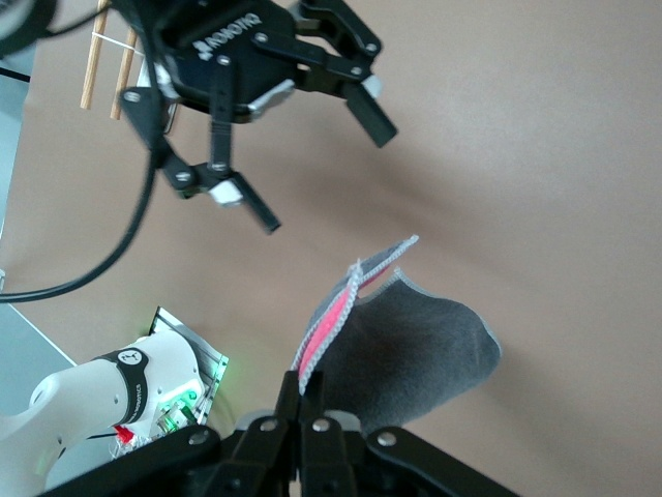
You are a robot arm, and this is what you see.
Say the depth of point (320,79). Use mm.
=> roughly 286mm
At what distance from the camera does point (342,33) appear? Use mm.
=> roughly 291mm
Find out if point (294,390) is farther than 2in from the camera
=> yes
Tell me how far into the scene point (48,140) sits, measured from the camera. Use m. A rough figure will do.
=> roughly 0.94m
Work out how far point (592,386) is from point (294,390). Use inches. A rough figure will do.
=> roughly 20in
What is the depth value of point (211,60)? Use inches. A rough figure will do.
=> roughly 11in
